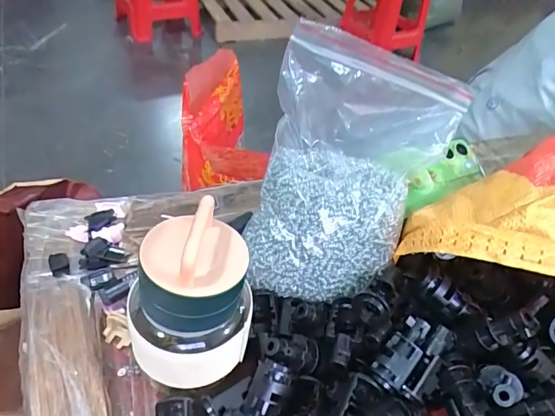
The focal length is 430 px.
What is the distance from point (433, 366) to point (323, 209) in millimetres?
125

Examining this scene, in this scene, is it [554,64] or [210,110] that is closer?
[210,110]

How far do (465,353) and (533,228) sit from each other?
98 mm

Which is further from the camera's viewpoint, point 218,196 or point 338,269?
point 218,196

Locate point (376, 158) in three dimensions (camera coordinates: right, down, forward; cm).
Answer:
(8.4, -4.2, 36.0)

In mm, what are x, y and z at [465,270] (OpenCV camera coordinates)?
(146, 49, 331)

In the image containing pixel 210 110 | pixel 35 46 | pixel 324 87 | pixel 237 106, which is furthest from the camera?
pixel 35 46

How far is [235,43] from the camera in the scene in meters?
2.56

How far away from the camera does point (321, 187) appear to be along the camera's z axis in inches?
12.25

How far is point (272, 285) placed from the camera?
0.32 meters

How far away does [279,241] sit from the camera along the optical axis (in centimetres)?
31.1

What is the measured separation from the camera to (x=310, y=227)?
0.30 meters

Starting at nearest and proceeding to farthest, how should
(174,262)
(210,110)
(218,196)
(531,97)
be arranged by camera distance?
(174,262) → (218,196) → (210,110) → (531,97)

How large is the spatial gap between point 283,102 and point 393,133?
0.322 ft

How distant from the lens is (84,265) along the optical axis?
0.33 metres

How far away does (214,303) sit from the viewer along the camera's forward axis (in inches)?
8.92

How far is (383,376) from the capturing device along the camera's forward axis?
0.906 ft

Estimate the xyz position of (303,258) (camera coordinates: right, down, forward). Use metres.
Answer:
(0.019, 0.036, 0.307)

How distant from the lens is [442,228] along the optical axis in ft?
0.95

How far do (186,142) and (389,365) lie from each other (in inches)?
16.82

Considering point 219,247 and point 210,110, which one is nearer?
point 219,247

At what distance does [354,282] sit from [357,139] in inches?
4.47

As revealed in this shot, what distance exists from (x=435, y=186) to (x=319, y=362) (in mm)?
221
